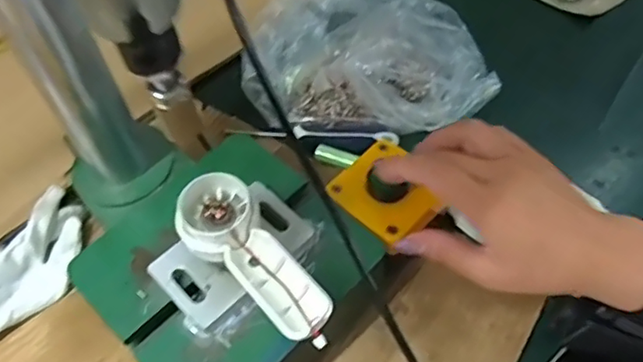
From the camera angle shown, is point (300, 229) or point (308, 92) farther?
point (308, 92)

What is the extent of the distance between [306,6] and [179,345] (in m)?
0.34

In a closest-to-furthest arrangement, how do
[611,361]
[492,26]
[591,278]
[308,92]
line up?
[591,278], [611,361], [308,92], [492,26]

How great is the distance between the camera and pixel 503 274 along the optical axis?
34.9 centimetres

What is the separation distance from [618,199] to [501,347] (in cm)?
16.2

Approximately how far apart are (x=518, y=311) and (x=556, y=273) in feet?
0.24

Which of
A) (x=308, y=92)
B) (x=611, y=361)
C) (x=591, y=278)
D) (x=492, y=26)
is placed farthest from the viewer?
(x=492, y=26)

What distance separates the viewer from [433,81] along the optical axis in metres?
0.52

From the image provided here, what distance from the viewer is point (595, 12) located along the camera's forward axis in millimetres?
573

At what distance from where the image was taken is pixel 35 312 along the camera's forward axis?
16.78 inches

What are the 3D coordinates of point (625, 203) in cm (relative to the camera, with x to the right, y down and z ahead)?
(23.5, 1.7, 45.2)

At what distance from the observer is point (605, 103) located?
0.54 metres

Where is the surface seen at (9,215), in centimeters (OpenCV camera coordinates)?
(-25.7, 2.8, 46.8)

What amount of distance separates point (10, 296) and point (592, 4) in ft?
1.91

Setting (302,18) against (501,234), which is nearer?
(501,234)

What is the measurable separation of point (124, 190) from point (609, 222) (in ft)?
1.07

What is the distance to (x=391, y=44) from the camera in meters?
0.54

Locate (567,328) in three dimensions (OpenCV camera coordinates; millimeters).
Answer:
(157, 94, 373)

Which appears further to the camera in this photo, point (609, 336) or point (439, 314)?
point (439, 314)

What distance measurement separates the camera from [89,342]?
0.41m

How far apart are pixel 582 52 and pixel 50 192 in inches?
19.66

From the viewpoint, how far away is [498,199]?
1.113ft

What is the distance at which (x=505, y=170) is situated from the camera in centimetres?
35.1
